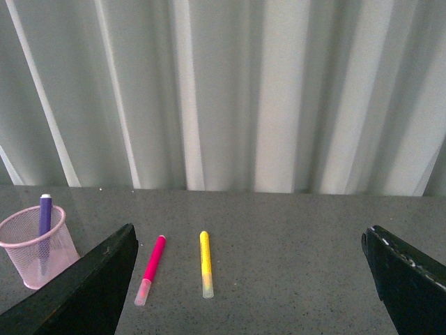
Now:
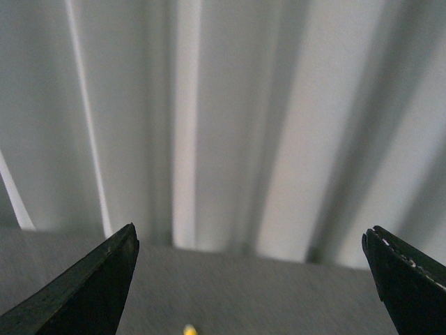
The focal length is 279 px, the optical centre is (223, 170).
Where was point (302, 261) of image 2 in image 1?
[291, 192]
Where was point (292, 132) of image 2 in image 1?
[269, 82]
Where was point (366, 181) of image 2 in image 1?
[333, 119]
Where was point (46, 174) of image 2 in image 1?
[85, 138]
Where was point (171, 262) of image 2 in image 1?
[186, 198]
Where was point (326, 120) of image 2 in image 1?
[292, 68]
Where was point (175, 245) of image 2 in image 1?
[189, 189]
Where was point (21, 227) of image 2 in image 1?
[68, 185]
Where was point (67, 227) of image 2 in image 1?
[103, 184]
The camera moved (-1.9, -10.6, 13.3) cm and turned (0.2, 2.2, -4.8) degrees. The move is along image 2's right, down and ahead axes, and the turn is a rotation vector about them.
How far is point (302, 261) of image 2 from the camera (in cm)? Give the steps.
In image 1: (291, 192)
Lens distortion: small
Corrected for the turn = (291, 192) rotated by (-0.2, -2.2, 4.8) degrees = (278, 198)
Disparity in y = 198 − 261 = -63 px
Pixels from centre = 198 − 170 = 28 px
Depth = (focal length × move down − pixels from centre × move ahead) ÷ disparity = (279 × (-10.6) − 28 × 13.3) ÷ (-63) = (-2957.4 − 372.4) ÷ (-63) = -3329.8 ÷ (-63) = 52.9 cm
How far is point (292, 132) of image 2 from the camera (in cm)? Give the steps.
In image 1: (269, 82)
Lens distortion: small
Corrected for the turn = (269, 82) rotated by (-0.2, -2.2, 4.8) degrees = (265, 87)
Disparity in y = 87 − 132 = -45 px
Pixels from centre = 87 − 170 = -83 px
Depth = (focal length × move down − pixels from centre × move ahead) ÷ disparity = (279 × (-10.6) − (-83) × 13.3) ÷ (-45) = (-2957.4 − (-1103.9)) ÷ (-45) = -1853.5 ÷ (-45) = 41.2 cm
